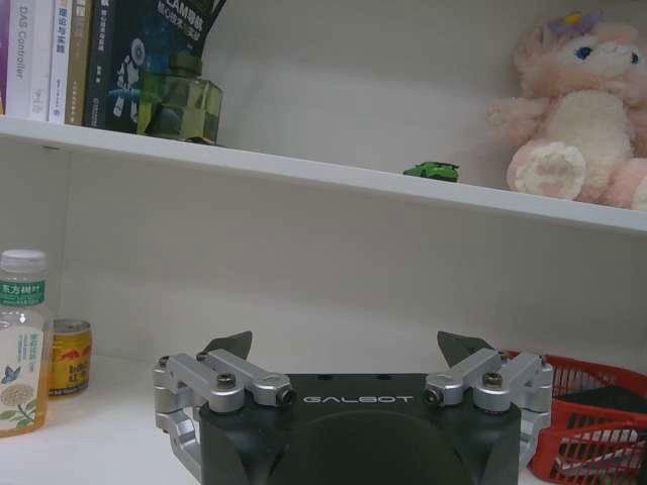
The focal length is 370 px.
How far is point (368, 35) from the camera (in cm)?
52.5
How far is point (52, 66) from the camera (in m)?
0.378
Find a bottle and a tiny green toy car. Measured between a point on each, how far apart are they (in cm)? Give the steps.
Bottle: at (25, 317), depth ≈ 37.7 cm
Tiny green toy car: at (437, 171), depth ≈ 36.9 cm
Gap in the image plane ≈ 45.1 cm
Depth gap = 37.7 - 36.9 = 0.8 cm
Straight-line distance = √(gap in the image plane² + depth gap²) = √(45.1² + 0.8²) = 45.1 cm
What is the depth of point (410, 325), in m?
0.565
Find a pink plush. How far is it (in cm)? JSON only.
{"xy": [576, 126], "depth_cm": 42.9}
